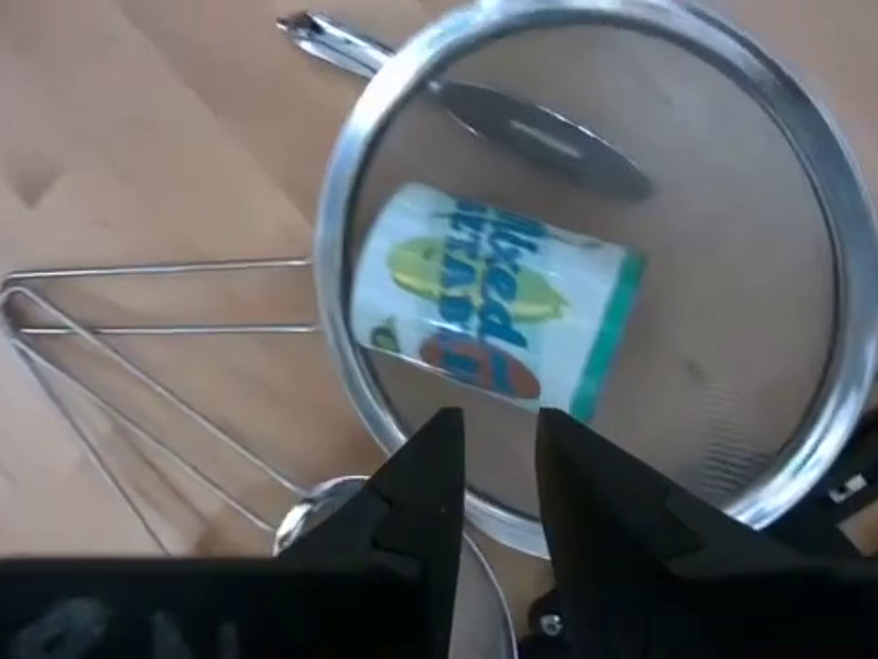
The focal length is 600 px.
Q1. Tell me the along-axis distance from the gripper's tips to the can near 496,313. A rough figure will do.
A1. The can near 496,313: 6 cm.

